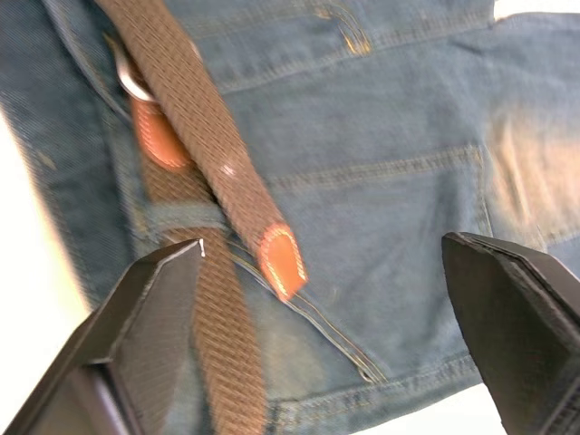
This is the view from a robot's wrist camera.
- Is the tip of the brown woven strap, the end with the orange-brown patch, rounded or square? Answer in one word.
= Rounded
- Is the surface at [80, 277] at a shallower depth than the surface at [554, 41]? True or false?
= True.
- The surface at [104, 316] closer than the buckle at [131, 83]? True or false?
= True.
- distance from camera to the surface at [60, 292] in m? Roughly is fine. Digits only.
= 0.17
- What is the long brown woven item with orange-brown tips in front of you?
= a belt
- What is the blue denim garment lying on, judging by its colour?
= a white surface
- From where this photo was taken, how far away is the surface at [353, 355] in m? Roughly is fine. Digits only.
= 0.22
